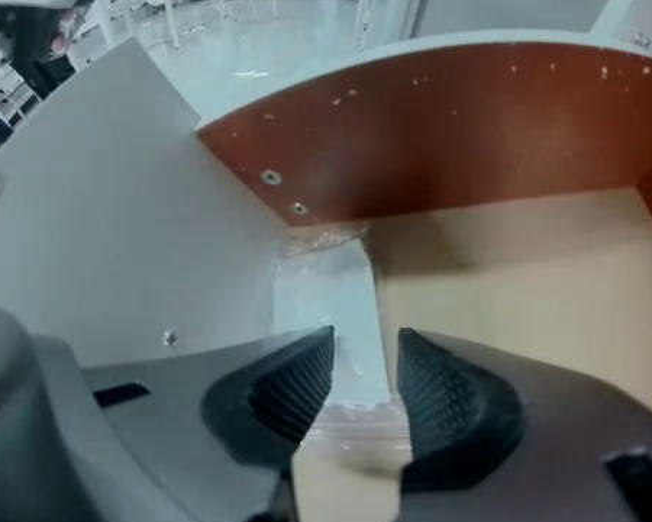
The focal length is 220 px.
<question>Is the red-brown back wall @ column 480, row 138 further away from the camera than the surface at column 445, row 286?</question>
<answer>no</answer>
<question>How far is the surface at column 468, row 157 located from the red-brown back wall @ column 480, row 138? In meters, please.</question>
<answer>about 0.011m</answer>
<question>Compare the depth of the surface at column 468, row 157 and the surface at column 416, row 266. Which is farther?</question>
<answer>the surface at column 416, row 266</answer>
